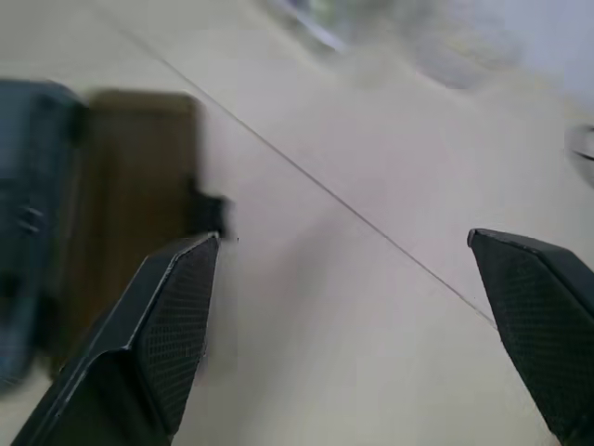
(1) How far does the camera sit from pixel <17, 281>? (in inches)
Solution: Approx. 7.6 inches
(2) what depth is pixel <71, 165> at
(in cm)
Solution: Approx. 24.3 centimeters
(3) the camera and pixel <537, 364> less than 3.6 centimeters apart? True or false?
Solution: False
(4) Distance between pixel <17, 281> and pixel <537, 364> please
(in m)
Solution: Approx. 0.230 meters
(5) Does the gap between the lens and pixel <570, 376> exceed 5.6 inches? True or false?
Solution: False
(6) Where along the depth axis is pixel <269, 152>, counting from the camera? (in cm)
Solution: Approx. 31.0 centimeters
